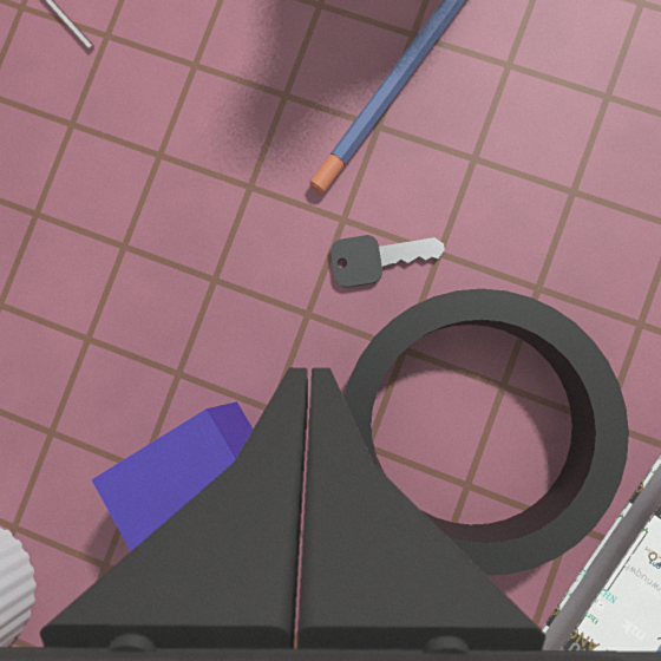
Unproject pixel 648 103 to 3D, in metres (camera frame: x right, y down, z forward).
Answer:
(0.124, -0.089, 0.229)

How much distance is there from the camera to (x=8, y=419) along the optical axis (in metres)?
0.24

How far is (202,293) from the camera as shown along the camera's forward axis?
23.7 cm

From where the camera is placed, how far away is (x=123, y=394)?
0.24m

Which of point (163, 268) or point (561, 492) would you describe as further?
point (163, 268)

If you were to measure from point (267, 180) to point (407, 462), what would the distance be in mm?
125

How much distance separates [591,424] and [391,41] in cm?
16.7

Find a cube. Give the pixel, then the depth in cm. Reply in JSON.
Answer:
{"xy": [171, 470], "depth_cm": 18.8}

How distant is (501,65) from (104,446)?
0.720 ft

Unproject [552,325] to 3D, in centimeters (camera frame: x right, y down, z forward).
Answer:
(7.7, -0.2, 20.3)

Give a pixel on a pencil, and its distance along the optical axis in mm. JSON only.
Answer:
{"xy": [384, 95], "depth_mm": 230}

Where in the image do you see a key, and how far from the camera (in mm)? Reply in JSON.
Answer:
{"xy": [375, 257], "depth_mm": 229}

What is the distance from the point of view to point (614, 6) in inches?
9.17

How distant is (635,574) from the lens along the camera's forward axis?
0.20 metres

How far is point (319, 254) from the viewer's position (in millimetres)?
234

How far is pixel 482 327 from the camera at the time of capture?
0.23m

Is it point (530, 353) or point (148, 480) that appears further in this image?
point (530, 353)

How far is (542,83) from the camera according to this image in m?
0.23

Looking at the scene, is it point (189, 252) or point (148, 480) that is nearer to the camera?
point (148, 480)

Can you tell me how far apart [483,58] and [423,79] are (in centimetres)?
2.5
